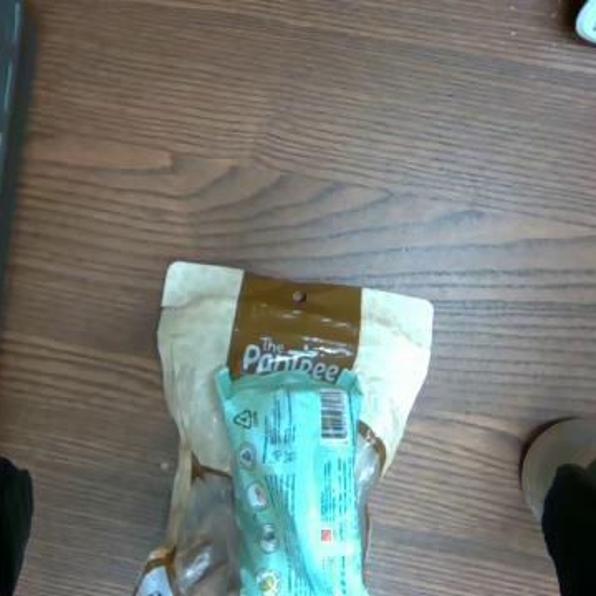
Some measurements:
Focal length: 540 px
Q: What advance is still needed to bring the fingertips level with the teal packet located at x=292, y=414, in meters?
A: 0.143 m
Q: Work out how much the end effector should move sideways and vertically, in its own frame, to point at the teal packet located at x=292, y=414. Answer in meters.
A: right: 0.006 m / down: 0.096 m
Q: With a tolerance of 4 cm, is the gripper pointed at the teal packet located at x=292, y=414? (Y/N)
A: N
